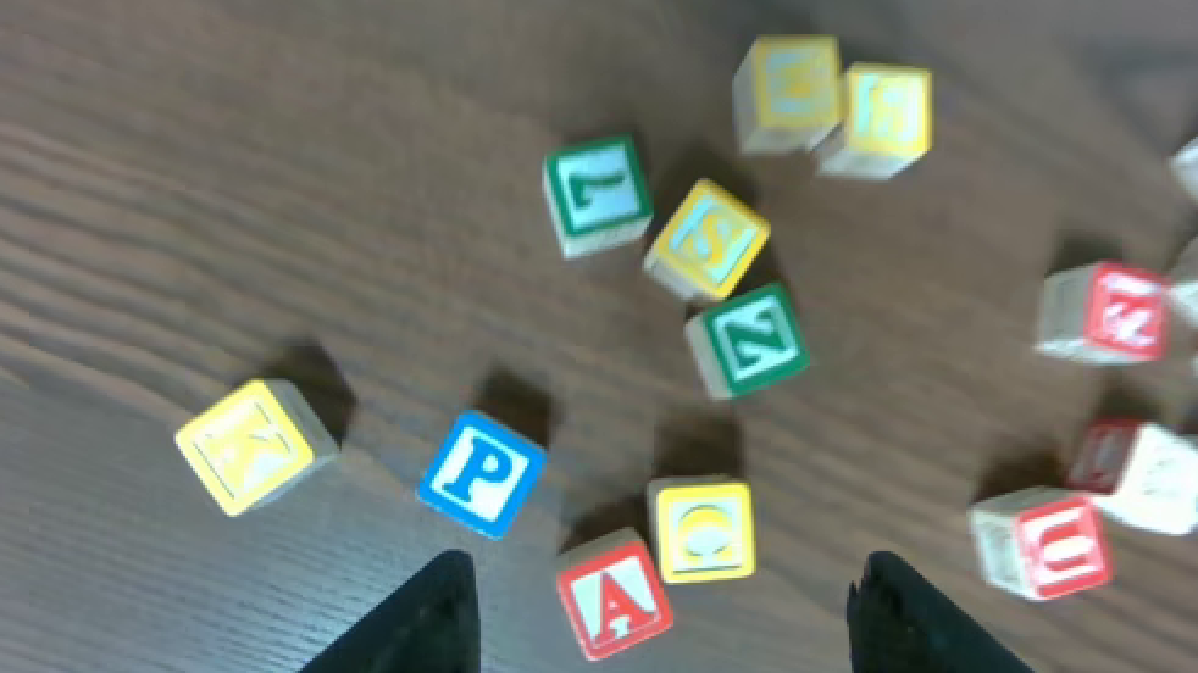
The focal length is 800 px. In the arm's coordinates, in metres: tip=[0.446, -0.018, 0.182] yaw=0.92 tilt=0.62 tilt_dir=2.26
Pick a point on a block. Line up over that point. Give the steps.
Block: at (254, 442)
Where the gripper would land: (568, 489)
Offset right in the image ≈ -0.096 m
Offset up in the image ≈ 0.015 m
Image right, in the arm's axes = (cos(yaw), sin(yaw)) = (cos(0.92), sin(0.92)) = (0.606, 0.796)
Image up, in the arm's axes = (-sin(yaw), cos(yaw)) = (-0.796, 0.606)
Move = offset right * image right + offset up * image up = -0.096 * (0.606, 0.796) + 0.015 * (-0.796, 0.606) = (-0.070, -0.067) m
Target = tip + move = (0.446, -0.018) + (-0.070, -0.067) = (0.376, -0.085) m
Distance to move = sqrt((-0.070)^2 + (-0.067)^2) = 0.097 m
Lined up to begin with (within 0.02 m)? 0.097 >= 0.02, so no
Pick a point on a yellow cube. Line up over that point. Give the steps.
Yellow cube: at (711, 240)
Where the gripper would land: (568, 489)
Offset right in the image ≈ 0.043 m
Offset up in the image ≈ 0.083 m
Image right, in the arm's axes = (cos(yaw), sin(yaw)) = (cos(0.92), sin(0.92)) = (0.606, 0.796)
Image up, in the arm's axes = (-sin(yaw), cos(yaw)) = (-0.796, 0.606)
Move = offset right * image right + offset up * image up = 0.043 * (0.606, 0.796) + 0.083 * (-0.796, 0.606) = (-0.040, 0.085) m
Target = tip + move = (0.446, -0.018) + (-0.040, 0.085) = (0.406, 0.067) m
Distance to move = sqrt((-0.040)^2 + 0.085^2) = 0.094 m
Lined up to begin with (within 0.02 m)? 0.094 >= 0.02, so no
